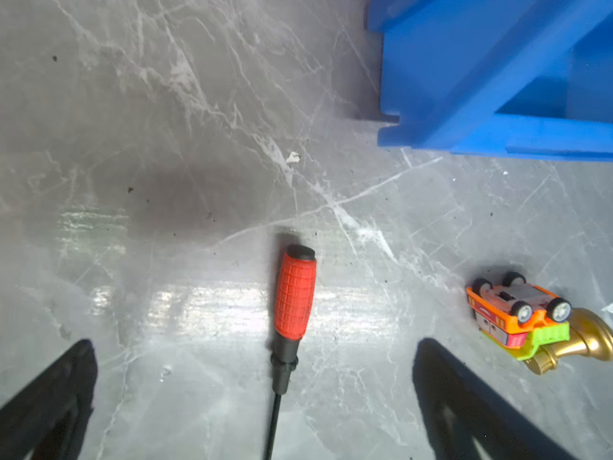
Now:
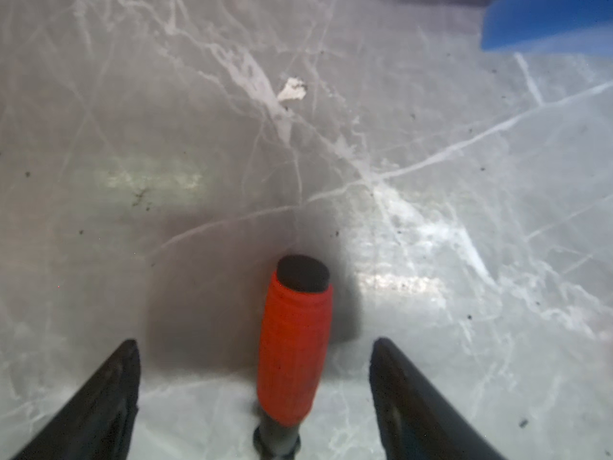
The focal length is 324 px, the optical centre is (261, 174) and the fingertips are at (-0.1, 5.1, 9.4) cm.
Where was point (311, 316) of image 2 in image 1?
[307, 275]
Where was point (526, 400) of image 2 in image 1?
[419, 331]
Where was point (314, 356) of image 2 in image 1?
[308, 296]
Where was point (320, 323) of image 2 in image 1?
[312, 280]
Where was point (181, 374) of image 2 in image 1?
[225, 325]
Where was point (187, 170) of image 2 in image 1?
[237, 199]
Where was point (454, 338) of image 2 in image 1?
[378, 294]
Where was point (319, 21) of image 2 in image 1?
[306, 125]
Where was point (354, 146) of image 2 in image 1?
[324, 187]
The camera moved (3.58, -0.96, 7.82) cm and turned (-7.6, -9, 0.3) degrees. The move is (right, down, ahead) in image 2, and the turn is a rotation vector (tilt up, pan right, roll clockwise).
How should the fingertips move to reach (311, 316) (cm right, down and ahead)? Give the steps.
Match in image 1: (307, 275)
Lens distortion: small
With the camera's turn undone = (307, 275) rotated by (7.6, 9, -0.3) degrees = (359, 232)
Disparity in y = 232 − 316 = -84 px
Pixels from centre = 232 − 174 = 58 px
Depth = (focal length × move down − pixels from centre × move ahead) ÷ disparity = (324 × (-0.96) − 58 × 7.82) ÷ (-84) = (-311.04 − 453.56) ÷ (-84) = -764.6 ÷ (-84) = 9.1 cm
Right of the camera ≈ 1.4 cm
Down from the camera ≈ 3.7 cm
Offset = (right, down, depth) − fingertips = (1.4, 3.7, 9.1) − (-0.1, 5.1, 9.4) = (1.5, -1.4, -0.3) cm
Is that point where the fingertips would close? maybe
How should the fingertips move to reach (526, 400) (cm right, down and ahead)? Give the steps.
Match in image 1: (419, 331)
Lens distortion: small
With the camera's turn undone = (419, 331) rotated by (7.6, 9, -0.3) degrees = (477, 292)
Disparity in y = 292 − 400 = -108 px
Pixels from centre = 292 − 174 = 118 px
Depth = (focal length × move down − pixels from centre × move ahead) ÷ disparity = (324 × (-0.96) − 118 × 7.82) ÷ (-108) = (-311.04 − 922.76) ÷ (-108) = -1233.8 ÷ (-108) = 11.4 cm
Right of the camera ≈ 9.4 cm
Down from the camera ≈ 7.5 cm
Offset = (right, down, depth) − fingertips = (9.4, 7.5, 11.4) − (-0.1, 5.1, 9.4) = (9.5, 2.4, 2.0) cm
Is that point where the fingertips would close? no
